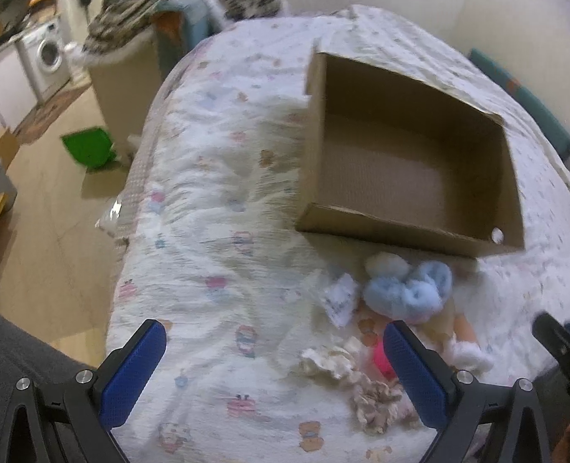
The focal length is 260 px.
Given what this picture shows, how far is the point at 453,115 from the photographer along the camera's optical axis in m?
0.266

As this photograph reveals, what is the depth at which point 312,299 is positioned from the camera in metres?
0.232

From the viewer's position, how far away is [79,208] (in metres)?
0.818

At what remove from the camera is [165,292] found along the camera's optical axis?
21.3 cm

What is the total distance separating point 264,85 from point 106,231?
0.751 m

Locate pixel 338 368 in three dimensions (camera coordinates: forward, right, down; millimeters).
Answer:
(189, 45, 113)

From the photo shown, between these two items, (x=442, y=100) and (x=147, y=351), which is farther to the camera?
(x=442, y=100)

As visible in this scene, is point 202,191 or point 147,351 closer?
point 147,351

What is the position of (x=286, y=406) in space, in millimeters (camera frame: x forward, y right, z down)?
(172, 2, 140)

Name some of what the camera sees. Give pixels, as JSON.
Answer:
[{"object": "floor", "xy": [48, 212]}]

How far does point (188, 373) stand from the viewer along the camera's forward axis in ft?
0.588

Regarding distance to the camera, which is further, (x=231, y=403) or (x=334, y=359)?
(x=334, y=359)

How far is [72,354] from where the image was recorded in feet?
1.335

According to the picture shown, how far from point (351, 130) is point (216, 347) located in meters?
0.307

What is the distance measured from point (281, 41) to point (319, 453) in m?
0.844

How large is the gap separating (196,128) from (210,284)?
0.721ft

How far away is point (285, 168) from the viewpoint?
0.322m

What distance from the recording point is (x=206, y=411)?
0.529 feet
